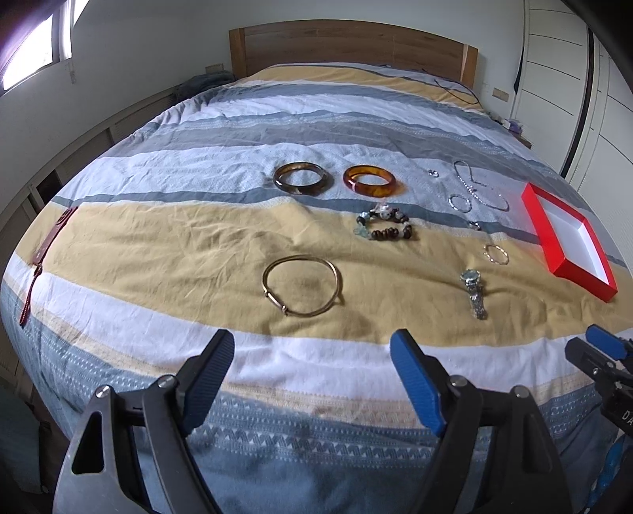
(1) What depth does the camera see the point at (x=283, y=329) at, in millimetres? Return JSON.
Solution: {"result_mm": 186}
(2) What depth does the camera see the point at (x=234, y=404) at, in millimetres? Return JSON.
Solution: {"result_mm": 135}
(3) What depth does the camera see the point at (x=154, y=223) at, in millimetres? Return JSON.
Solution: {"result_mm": 270}
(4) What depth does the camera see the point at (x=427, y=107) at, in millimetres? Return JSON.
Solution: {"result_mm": 771}
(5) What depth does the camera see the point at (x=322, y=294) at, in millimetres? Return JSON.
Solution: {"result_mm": 207}
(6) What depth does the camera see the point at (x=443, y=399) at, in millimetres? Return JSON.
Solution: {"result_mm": 63}
